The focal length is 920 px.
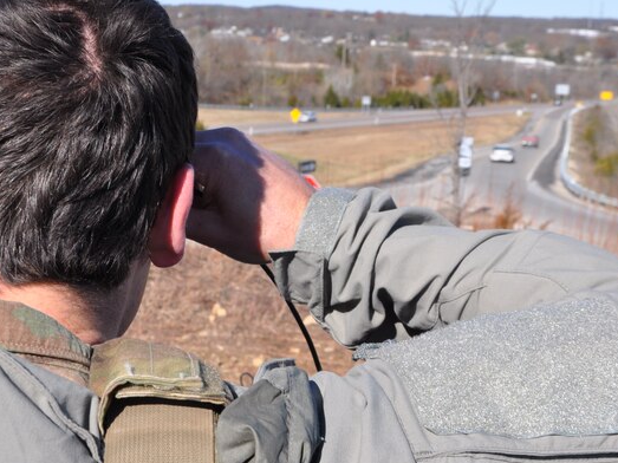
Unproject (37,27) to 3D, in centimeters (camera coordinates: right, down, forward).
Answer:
(-37, -28, 123)

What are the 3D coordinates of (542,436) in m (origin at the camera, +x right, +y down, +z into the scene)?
(0.30, 0.26, 1.19)

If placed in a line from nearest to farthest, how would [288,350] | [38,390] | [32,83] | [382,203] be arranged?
1. [38,390]
2. [32,83]
3. [382,203]
4. [288,350]

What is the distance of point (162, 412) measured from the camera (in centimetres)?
105

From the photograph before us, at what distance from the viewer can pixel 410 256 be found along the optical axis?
1699mm

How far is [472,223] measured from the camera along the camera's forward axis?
20.7 meters

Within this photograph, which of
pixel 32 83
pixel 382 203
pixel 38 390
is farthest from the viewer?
pixel 382 203

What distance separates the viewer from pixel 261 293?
7938 millimetres

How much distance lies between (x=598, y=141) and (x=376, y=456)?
64.3 m

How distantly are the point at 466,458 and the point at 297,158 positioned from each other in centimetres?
4519

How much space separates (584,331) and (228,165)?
0.73m

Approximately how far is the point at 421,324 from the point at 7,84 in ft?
3.00

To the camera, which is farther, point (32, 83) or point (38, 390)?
point (32, 83)

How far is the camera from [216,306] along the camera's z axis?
750 centimetres

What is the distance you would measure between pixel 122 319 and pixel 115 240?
0.52 ft

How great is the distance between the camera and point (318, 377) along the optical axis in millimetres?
1247

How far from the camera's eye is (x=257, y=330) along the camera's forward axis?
718 cm

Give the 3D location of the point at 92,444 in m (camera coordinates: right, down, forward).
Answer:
(-0.24, 0.24, 1.02)

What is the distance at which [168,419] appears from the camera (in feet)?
3.44

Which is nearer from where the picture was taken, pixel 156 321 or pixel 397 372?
pixel 397 372

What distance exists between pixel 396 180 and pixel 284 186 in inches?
1556

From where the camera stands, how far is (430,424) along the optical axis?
117 centimetres
